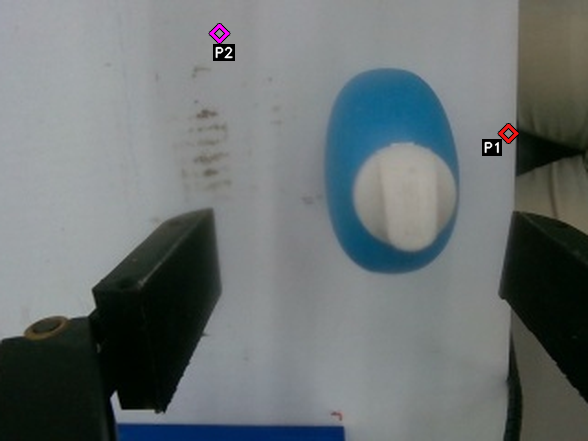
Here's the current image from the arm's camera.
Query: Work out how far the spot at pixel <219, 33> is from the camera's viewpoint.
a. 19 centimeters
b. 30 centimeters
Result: b
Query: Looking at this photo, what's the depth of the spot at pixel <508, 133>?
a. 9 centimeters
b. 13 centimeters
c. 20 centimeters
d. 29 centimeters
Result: d
